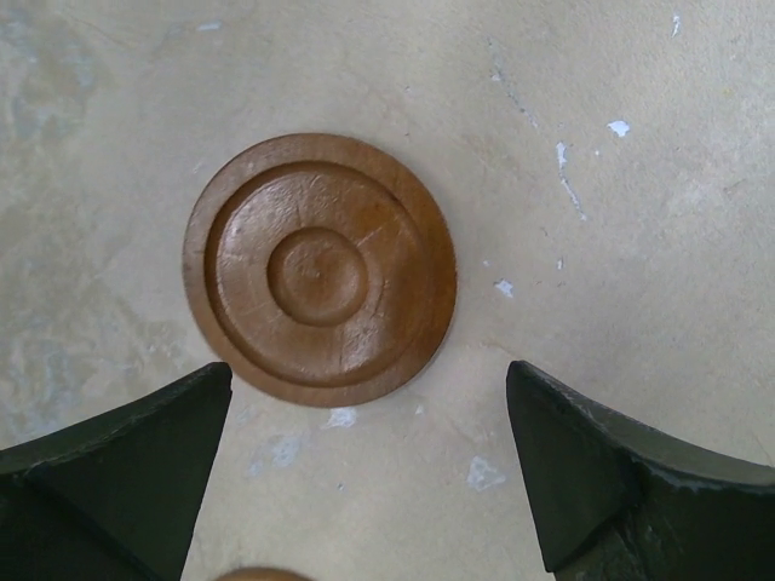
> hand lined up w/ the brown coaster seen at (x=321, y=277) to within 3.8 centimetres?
Yes
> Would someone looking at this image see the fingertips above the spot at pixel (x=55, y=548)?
Yes
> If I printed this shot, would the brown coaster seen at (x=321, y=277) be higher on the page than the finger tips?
Yes
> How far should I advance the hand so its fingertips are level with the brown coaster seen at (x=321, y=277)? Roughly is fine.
Roughly 5 centimetres
